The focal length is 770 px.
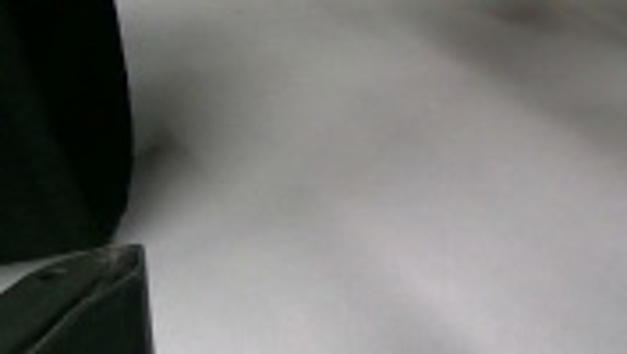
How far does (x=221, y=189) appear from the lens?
0.201m

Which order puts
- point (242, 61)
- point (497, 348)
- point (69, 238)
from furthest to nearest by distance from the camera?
point (242, 61)
point (69, 238)
point (497, 348)

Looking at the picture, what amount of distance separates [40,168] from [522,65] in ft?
0.375

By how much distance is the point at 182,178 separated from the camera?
208mm

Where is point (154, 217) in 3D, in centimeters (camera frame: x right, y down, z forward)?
(-3.9, 1.1, 20.4)

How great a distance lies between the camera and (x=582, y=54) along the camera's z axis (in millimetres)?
180

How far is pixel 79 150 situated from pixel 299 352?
79 millimetres

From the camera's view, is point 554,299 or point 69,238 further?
point 69,238

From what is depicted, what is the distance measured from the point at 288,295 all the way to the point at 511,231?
5.2 cm

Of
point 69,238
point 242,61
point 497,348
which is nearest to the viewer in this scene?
point 497,348

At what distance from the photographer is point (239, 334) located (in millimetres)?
176

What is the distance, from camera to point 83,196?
7.71 inches

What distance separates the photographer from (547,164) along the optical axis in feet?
0.549

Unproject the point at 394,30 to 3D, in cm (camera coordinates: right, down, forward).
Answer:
(2.3, -3.9, 20.8)

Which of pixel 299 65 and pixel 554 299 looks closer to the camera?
pixel 554 299

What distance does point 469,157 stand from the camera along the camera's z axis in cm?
17.7

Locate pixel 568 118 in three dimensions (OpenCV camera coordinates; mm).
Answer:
(59, -14, 172)

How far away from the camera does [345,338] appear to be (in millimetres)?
165

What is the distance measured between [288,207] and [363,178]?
1.9cm

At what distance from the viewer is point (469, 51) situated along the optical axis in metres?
0.194

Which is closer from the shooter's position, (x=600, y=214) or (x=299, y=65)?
(x=600, y=214)

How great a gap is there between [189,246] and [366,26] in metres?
0.075
